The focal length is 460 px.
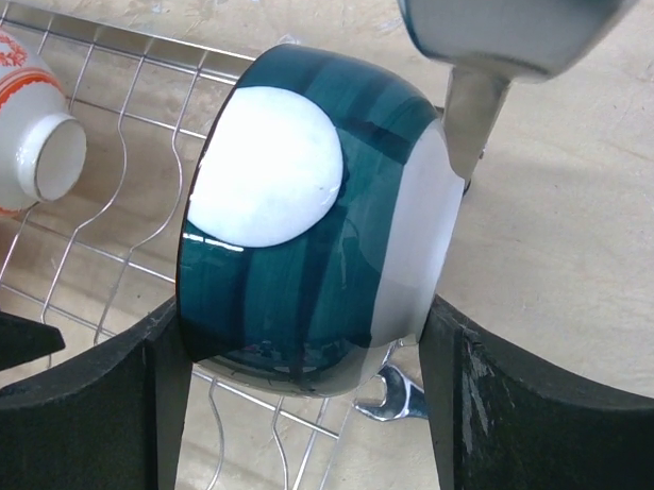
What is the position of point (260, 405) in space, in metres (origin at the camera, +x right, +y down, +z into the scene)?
(-0.041, 0.098, 0.279)

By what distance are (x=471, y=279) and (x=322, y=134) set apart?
0.188 meters

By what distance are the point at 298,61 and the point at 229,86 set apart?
8.46 inches

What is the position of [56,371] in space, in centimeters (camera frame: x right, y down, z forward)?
(-5.1, 2.4, 8.5)

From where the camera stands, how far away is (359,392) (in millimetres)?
270

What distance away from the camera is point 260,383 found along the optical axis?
0.402 ft

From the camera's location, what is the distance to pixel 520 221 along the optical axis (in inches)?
10.69

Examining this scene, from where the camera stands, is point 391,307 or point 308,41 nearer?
point 391,307

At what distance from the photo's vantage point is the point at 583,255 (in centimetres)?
26.2

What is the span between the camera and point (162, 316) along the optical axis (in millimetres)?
119

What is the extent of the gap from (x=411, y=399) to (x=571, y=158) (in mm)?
167

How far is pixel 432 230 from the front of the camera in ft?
0.396

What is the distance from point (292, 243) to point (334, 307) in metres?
0.018

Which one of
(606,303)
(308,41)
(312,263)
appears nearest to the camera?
(312,263)

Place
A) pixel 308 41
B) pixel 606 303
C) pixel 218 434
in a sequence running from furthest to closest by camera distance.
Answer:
pixel 308 41 → pixel 218 434 → pixel 606 303

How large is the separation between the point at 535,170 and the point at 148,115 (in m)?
0.259

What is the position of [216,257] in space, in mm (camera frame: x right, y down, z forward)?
(-27, 3, 110)

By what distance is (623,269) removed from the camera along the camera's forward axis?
258mm

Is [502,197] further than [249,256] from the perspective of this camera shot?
Yes

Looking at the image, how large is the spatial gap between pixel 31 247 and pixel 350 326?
1.004 ft

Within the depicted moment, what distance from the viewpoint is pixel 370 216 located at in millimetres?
109

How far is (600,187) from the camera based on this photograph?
267mm

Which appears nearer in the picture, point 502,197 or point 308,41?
point 502,197
